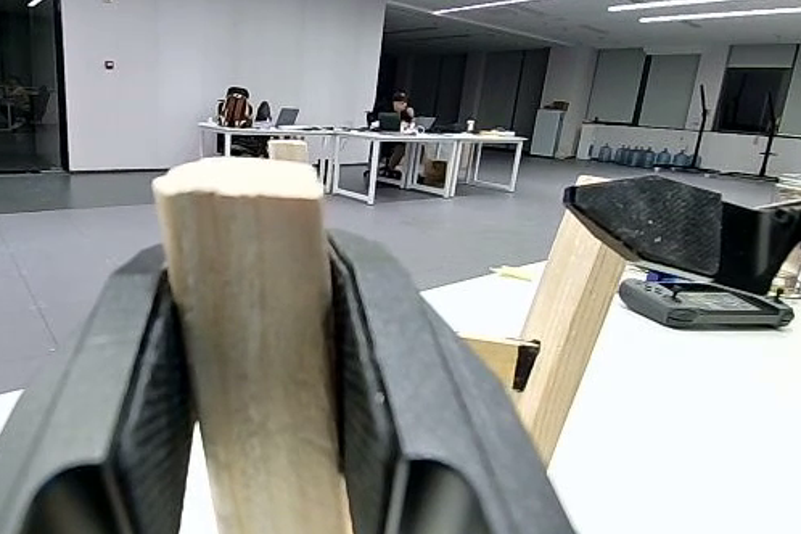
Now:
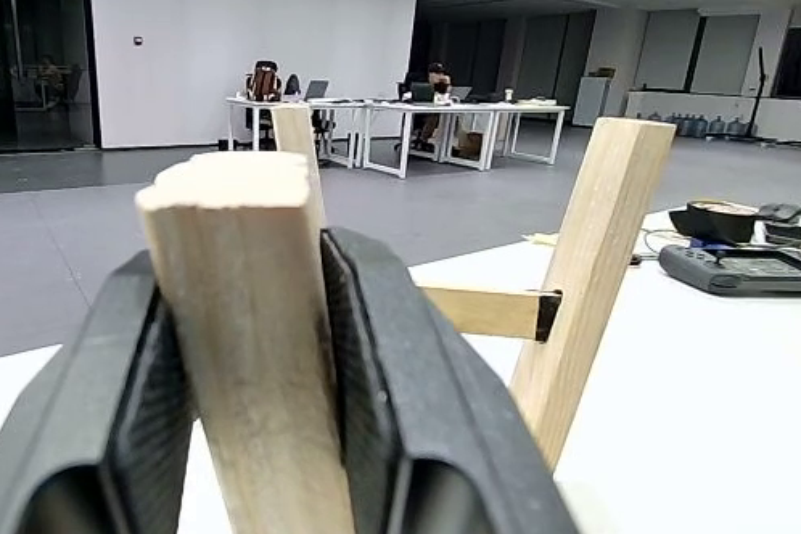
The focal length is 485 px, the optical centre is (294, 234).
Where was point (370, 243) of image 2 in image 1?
on the gripper
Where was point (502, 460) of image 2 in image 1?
on the gripper
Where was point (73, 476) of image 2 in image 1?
on the gripper
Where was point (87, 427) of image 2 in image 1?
on the gripper
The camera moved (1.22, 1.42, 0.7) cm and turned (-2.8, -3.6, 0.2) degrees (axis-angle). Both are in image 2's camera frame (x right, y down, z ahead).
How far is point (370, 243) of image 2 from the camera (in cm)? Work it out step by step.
Match in image 1: it moves with the camera, so can't triangulate
Depth ≈ 7.8 cm
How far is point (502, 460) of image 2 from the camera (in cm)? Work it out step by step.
Match in image 1: it moves with the camera, so can't triangulate
Depth ≈ 5.3 cm
